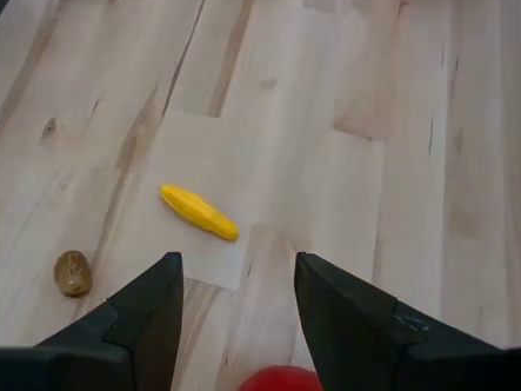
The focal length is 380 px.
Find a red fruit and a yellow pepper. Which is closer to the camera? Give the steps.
Red fruit: at (282, 390), depth ≈ 19.7 cm
Yellow pepper: at (199, 212), depth ≈ 26.0 cm
Comparison: 19.7 < 26.0
Answer: red fruit
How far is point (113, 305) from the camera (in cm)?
7.3
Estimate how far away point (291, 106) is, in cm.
30.8
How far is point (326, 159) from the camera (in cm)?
29.1
